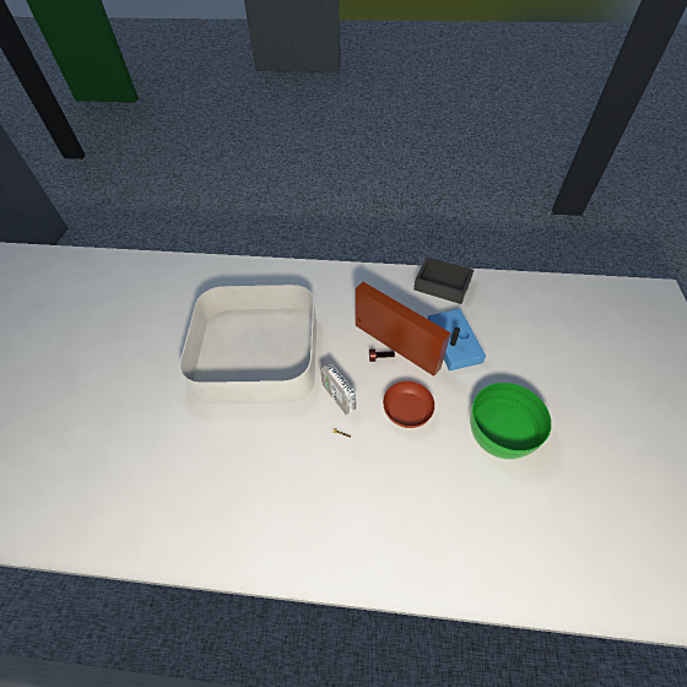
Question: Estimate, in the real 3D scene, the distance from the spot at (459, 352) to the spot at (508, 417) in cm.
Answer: 13

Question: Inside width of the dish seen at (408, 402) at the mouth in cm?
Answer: 8

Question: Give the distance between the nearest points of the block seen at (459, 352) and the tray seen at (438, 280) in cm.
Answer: 3

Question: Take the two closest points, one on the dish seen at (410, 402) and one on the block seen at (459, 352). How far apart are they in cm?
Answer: 7

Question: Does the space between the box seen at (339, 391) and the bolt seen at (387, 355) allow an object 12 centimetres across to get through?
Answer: No.

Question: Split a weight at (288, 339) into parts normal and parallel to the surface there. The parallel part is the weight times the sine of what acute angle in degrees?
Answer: 0

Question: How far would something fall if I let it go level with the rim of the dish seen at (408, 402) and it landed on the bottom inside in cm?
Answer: 2

